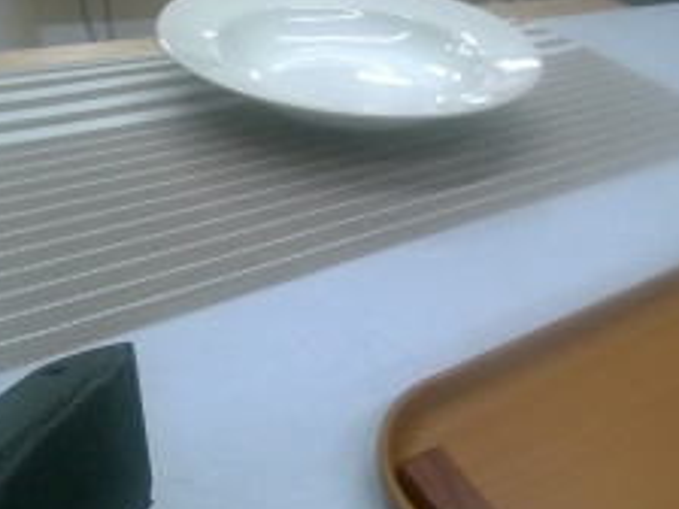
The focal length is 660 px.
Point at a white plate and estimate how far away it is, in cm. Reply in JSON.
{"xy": [362, 59], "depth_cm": 41.3}
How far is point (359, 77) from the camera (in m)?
0.396
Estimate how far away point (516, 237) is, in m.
0.302
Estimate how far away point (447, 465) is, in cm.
18.3
